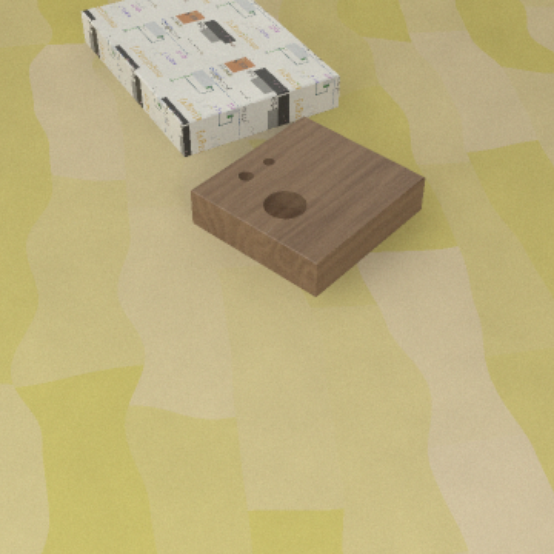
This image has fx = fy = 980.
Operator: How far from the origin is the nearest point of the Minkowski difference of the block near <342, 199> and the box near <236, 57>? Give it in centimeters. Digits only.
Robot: 2.3
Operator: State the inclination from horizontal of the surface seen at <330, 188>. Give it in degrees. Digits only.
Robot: 0
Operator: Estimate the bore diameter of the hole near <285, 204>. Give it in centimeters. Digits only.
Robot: 2.1
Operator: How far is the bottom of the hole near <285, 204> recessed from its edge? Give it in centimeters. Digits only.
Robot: 1.0
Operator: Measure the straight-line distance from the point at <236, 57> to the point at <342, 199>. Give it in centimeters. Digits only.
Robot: 13.7
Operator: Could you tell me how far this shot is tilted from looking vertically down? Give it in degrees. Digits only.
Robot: 46
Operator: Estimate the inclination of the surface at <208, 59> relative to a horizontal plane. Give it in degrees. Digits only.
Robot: 0
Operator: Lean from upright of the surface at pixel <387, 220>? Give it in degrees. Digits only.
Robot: 1
